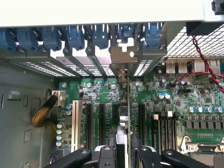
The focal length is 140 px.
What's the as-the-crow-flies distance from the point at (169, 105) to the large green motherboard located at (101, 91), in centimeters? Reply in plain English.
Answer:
Roughly 11.0 cm.
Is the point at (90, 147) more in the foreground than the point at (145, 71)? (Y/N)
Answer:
N.
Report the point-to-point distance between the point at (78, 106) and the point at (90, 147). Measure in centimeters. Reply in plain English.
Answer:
I'd say 6.6 cm.
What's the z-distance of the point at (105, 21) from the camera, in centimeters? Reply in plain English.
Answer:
It's roughly 7.7 cm from the lens.
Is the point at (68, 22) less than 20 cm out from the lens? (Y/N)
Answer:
Y.
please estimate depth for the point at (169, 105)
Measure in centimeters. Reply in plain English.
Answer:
Somewhere near 21.6 cm.
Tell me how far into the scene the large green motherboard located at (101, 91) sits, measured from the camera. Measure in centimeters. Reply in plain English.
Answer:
Roughly 22.5 cm.
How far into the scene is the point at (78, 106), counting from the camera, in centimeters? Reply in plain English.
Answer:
About 21.3 cm.
